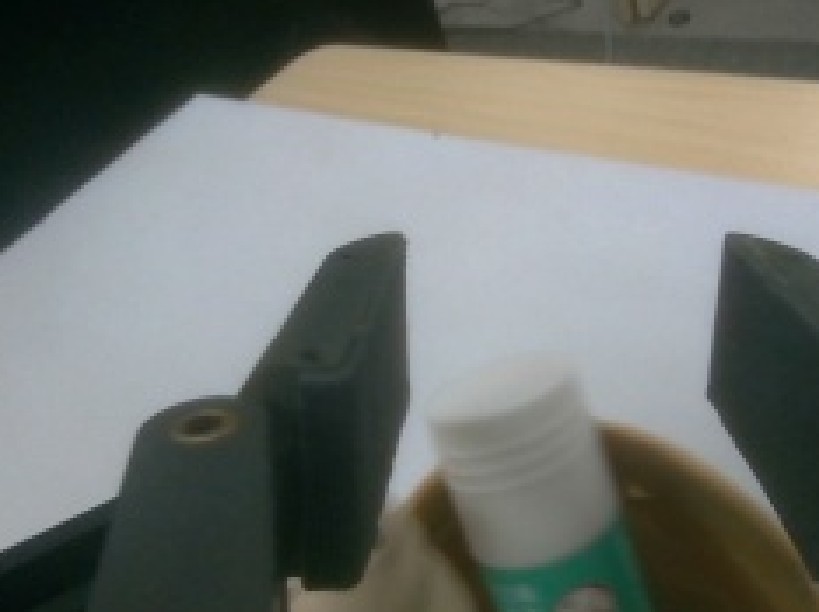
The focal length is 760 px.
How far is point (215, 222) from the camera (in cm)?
37.1
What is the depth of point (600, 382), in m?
0.24
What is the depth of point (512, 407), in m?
0.12
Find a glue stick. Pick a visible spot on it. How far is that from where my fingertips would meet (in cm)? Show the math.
Where the fingertips would meet: pixel (552, 285), depth ≈ 11.2 cm
Glue stick: pixel (526, 473), depth ≈ 11.8 cm
Forward = object depth − fingertip depth = 11.8 − 11.2 = 0.6 cm
Right of the fingertips ≈ -0.3 cm
Down from the fingertips ≈ 3.0 cm
Straight-line distance = √(forward² + right² + down²) = √(0.6² + (-0.3)² + 3.0²) = 3.1 cm
